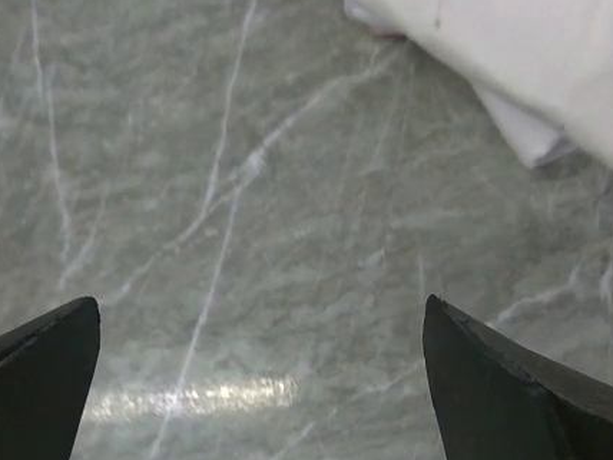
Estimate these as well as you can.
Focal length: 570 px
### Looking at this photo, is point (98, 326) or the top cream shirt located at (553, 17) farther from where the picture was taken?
top cream shirt located at (553, 17)

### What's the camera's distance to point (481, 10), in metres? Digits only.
0.275

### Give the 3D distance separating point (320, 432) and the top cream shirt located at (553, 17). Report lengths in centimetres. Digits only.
23.5

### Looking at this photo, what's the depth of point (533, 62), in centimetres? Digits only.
26.1

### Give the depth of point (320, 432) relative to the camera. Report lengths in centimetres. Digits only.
30.4

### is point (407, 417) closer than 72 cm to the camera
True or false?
true

